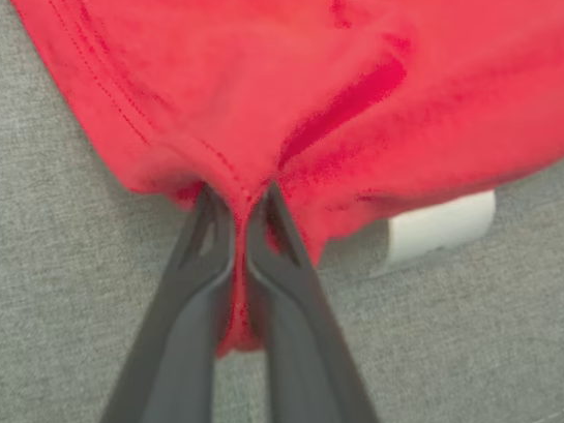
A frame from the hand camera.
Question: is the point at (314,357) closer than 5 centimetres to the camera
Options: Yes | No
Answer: No

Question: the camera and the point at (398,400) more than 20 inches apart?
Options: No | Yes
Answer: No

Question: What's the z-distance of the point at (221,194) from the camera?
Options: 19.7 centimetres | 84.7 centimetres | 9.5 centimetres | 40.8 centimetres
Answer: 9.5 centimetres

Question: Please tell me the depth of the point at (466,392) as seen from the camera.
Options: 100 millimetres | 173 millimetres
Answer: 173 millimetres

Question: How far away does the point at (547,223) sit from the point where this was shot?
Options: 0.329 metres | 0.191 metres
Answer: 0.191 metres

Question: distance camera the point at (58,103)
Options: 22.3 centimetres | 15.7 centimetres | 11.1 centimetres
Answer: 15.7 centimetres

